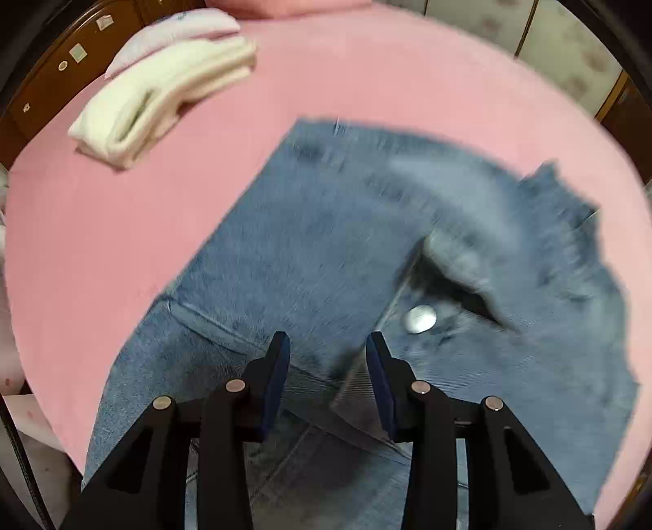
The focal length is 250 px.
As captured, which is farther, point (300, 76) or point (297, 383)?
point (300, 76)

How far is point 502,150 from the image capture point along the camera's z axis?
160 mm

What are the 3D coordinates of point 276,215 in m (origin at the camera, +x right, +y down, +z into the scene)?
(-0.030, -0.039, 0.156)

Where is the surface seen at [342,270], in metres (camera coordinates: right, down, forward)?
(0.010, -0.003, 0.137)

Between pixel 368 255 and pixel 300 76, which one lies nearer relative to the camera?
pixel 368 255

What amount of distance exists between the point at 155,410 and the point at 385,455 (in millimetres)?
105

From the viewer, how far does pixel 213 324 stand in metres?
0.136

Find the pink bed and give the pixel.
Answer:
(102, 228)

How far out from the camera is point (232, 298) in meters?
0.140

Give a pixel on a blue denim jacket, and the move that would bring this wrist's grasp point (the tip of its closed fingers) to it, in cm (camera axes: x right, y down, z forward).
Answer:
[334,253], offset (0.6, -4.8, 1.1)

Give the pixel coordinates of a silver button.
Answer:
[421, 318]

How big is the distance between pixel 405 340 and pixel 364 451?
61 mm

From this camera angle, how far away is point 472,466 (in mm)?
51

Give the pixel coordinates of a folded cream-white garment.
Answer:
(162,94)

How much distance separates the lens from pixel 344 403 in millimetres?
112

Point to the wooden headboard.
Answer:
(49,69)

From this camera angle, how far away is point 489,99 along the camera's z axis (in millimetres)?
211

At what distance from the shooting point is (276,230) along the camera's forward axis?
152mm

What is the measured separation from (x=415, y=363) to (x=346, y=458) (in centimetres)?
6.0

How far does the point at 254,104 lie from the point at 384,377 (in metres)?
0.233

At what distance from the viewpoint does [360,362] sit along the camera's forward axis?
4.68 inches
